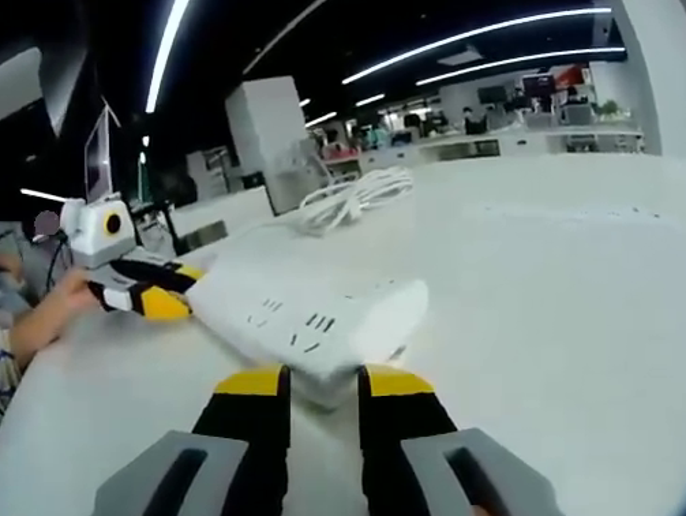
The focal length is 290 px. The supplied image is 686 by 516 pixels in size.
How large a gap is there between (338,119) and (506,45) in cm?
331.5

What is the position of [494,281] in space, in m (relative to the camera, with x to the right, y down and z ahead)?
(0.107, 0.018, 0.184)

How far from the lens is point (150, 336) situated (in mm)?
226

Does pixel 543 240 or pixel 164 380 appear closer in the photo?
pixel 164 380

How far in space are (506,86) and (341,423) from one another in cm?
509.4

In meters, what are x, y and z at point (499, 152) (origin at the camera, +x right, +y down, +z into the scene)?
(1.221, -0.790, 1.890)

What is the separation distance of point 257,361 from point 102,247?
237mm

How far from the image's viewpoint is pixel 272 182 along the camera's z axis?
425.1 centimetres

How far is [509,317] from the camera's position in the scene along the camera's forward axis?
5.77 inches

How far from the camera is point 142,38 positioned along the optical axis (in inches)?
72.27

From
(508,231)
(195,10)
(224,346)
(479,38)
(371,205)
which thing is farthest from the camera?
(479,38)

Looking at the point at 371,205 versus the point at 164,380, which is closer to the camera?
the point at 164,380

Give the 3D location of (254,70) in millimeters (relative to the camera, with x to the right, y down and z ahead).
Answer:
(-1401, -3041, 3828)

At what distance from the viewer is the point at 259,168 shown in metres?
4.312

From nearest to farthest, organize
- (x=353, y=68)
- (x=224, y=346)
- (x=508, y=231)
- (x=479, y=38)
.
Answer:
(x=224, y=346)
(x=508, y=231)
(x=479, y=38)
(x=353, y=68)

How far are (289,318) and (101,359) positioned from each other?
8.28 inches

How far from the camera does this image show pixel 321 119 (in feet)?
15.797

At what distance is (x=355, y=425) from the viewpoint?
0.111 metres

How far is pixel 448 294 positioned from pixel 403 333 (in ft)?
0.187

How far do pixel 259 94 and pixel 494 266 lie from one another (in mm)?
4822

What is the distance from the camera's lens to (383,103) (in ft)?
15.024

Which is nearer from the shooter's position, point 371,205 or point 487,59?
point 371,205

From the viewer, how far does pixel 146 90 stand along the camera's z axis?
2898mm
